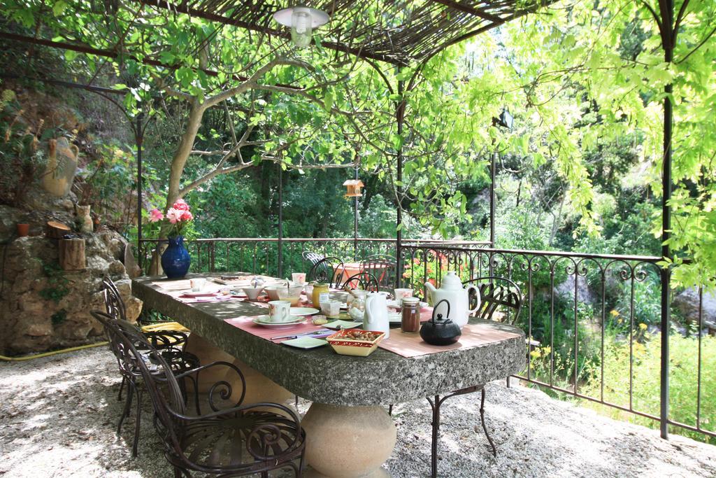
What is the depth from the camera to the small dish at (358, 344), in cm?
150.3
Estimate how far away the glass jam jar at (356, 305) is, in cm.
214.5
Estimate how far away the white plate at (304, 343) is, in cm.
162.3
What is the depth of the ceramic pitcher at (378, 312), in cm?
174.3
